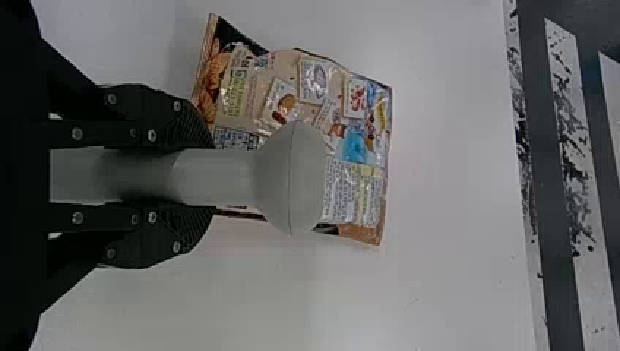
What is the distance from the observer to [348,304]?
12.34 inches

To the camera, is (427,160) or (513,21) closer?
(427,160)

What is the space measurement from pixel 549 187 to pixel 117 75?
2239mm

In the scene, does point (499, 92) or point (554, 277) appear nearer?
point (499, 92)

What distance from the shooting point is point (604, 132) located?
2.322 m

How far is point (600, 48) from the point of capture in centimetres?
255.2

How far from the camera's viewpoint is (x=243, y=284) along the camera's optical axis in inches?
10.71

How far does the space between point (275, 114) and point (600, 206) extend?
2675 millimetres

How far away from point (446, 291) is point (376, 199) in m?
0.158

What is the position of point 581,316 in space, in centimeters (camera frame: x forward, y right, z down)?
(177.6, 149.9, 80.4)

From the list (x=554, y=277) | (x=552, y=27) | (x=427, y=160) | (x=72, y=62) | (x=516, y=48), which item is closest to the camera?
(x=72, y=62)

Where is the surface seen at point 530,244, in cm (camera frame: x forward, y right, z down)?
(168.5, 115.1, 38.0)

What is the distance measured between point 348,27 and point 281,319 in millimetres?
332

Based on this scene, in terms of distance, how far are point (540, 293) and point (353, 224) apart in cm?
185.9

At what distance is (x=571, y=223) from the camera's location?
190.2 cm

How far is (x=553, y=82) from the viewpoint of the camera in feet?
6.935

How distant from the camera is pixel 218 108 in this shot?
24.6 centimetres

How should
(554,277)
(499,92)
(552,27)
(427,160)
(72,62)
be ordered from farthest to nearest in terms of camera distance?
(552,27) > (554,277) > (499,92) > (427,160) > (72,62)

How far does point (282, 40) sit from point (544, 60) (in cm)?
245.5

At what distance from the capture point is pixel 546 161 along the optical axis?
190.1cm

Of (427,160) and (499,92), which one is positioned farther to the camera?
(499,92)

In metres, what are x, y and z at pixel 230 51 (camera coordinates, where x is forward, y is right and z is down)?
(0.262, -0.070, -0.101)

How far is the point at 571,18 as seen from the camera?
241.1 cm
